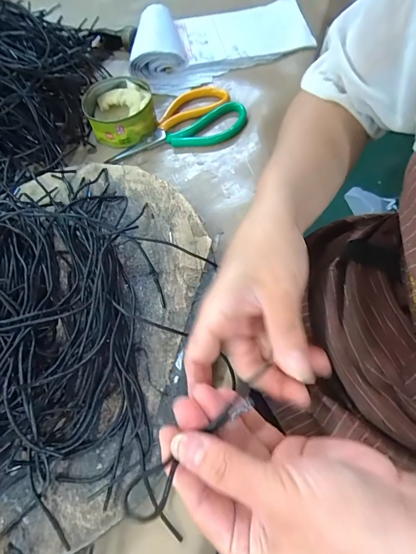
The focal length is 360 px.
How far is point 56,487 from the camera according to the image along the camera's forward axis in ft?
0.82

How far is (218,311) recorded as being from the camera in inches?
8.80

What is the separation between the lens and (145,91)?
0.42 metres

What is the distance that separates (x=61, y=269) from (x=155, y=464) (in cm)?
18.9

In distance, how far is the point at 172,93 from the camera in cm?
46.1

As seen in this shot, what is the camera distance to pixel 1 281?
28.4 cm

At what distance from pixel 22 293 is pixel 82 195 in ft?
0.41

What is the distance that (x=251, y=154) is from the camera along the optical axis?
1.318 feet

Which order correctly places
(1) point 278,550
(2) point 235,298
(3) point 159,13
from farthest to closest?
(3) point 159,13 > (2) point 235,298 > (1) point 278,550

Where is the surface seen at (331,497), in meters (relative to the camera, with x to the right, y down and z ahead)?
(0.053, 0.095, 0.158)

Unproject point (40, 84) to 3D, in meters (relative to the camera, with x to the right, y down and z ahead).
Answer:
(-0.183, -0.210, 0.377)

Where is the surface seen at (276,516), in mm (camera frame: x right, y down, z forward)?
(30, 106, 162)

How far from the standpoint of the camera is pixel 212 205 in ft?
1.23

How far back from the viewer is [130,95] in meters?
0.41

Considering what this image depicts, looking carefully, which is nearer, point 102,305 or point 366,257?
point 102,305

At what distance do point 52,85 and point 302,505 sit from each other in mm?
445

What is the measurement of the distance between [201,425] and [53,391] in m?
0.14

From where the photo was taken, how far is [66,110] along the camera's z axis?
1.344ft

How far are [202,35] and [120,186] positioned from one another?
0.935ft

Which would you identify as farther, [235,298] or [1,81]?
[1,81]

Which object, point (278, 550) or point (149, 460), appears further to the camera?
point (149, 460)

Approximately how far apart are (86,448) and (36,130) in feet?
1.09

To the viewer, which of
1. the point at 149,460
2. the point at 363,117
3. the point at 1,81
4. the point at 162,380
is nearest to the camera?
the point at 149,460
